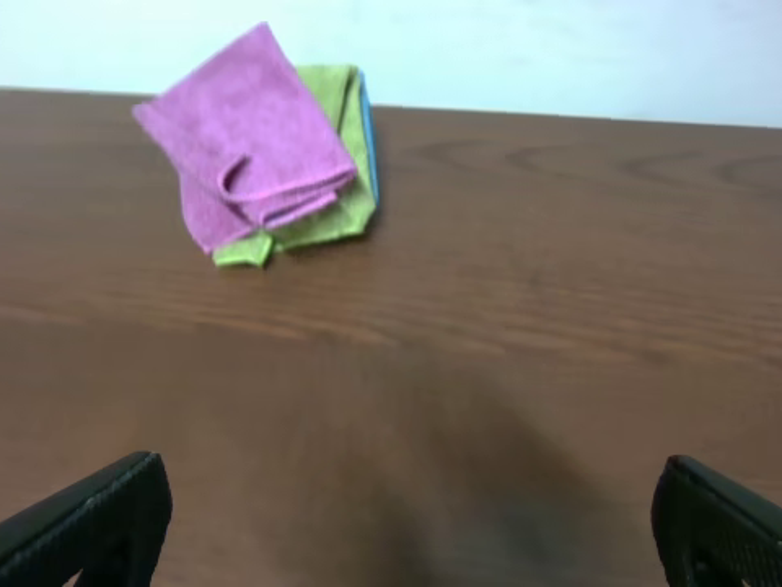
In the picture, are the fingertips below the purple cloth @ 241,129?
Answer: Yes.
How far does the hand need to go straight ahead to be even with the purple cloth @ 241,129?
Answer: 31.6 centimetres.
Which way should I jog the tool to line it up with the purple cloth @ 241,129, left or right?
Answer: Left.
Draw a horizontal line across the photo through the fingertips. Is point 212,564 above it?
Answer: No.
